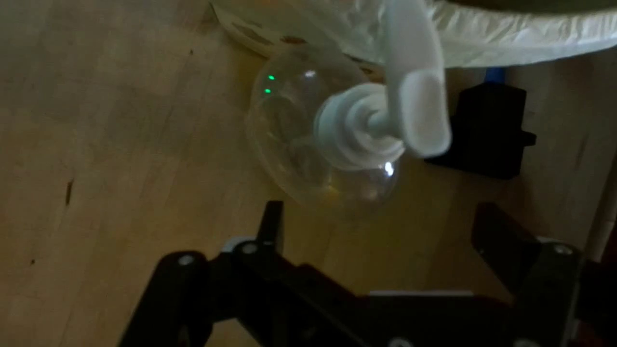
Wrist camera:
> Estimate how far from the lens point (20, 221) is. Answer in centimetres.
30.5 cm.
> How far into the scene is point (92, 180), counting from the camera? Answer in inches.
12.4 in.
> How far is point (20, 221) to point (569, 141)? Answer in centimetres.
56.6 cm.
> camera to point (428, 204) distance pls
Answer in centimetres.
38.1 cm.
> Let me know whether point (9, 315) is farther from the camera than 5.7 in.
Yes.
